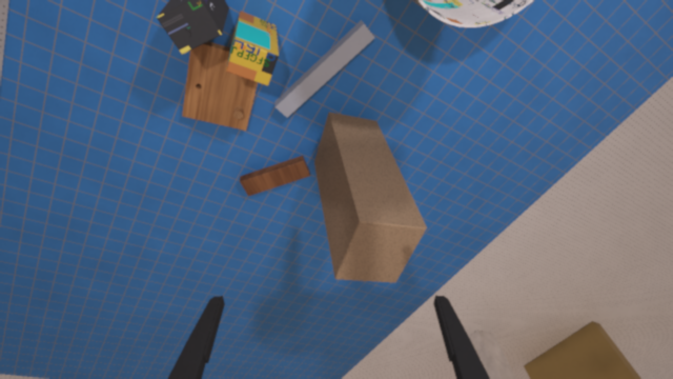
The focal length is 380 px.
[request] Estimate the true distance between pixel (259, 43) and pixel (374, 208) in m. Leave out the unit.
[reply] 0.152
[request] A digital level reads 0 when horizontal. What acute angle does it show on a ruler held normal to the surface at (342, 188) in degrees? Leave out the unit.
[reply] 0
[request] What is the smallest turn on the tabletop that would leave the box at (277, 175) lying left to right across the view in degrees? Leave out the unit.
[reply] 16
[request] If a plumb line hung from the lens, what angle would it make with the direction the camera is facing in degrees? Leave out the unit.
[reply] 40
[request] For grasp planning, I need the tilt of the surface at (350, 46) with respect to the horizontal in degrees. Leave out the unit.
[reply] 1
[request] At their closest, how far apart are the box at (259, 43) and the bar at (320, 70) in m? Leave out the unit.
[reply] 0.040
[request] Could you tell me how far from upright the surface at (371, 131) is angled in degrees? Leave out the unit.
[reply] 0
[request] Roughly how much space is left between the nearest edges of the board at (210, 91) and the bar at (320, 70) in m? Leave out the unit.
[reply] 0.022
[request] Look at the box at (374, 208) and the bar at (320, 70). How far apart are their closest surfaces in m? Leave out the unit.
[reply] 0.031
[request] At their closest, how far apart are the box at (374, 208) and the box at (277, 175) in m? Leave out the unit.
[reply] 0.009
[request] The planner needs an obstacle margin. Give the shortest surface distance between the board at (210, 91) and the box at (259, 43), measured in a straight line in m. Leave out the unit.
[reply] 0.007
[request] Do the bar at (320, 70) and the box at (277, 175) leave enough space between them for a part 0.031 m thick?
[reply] yes
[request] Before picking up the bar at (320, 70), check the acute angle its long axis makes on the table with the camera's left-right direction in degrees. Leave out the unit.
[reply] 41
